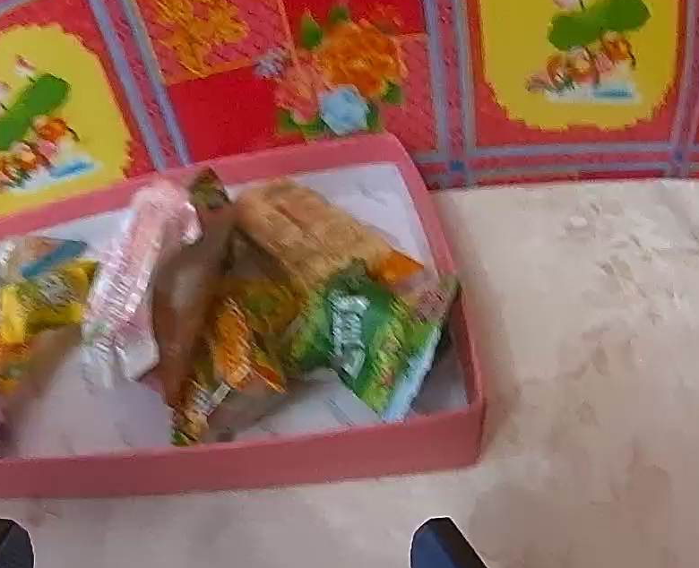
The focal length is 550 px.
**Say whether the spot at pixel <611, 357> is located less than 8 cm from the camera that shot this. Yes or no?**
no

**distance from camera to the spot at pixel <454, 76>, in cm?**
~26.1 cm

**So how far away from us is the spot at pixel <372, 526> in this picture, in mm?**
~154 mm

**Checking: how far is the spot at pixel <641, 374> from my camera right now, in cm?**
~18.5 cm

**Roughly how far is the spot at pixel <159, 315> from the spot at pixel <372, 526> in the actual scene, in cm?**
~9.1 cm

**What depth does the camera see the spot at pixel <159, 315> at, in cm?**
~16.1 cm

